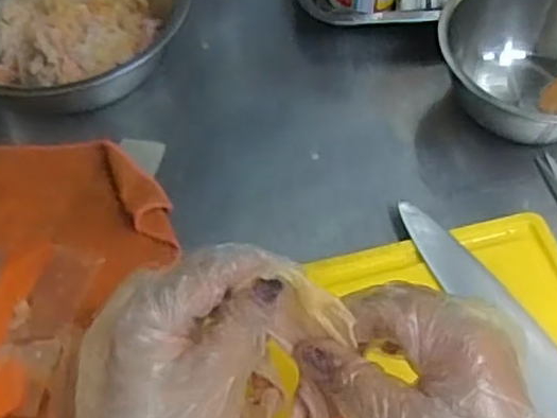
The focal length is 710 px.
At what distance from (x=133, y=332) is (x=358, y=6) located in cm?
45.6

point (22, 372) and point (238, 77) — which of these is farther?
point (238, 77)

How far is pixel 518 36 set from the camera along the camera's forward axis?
0.614 metres

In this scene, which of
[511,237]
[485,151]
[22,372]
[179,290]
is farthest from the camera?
[485,151]

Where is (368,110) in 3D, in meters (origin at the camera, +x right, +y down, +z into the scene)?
(0.082, -0.088, 0.629)

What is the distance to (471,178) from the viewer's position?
0.594 meters

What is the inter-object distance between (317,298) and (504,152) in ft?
1.167

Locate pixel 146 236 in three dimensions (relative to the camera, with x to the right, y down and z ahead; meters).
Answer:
(-0.101, 0.020, 0.552)

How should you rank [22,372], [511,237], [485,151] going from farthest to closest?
1. [485,151]
2. [511,237]
3. [22,372]

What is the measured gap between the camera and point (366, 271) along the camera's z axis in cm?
52.8

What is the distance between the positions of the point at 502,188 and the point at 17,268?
380mm

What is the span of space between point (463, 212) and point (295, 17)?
0.841 feet

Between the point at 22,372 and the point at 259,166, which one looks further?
the point at 259,166

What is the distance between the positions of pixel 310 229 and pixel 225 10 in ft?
0.832

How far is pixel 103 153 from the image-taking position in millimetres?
594

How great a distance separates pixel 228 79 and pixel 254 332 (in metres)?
0.380

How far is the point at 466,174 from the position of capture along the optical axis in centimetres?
59.4

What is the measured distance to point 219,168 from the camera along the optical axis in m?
0.597

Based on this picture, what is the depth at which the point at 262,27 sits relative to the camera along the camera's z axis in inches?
26.55

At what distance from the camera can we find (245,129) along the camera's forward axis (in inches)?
24.44

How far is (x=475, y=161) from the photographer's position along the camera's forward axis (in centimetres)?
60.4

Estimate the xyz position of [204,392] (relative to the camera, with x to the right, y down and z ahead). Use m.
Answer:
(-0.029, 0.073, 0.289)
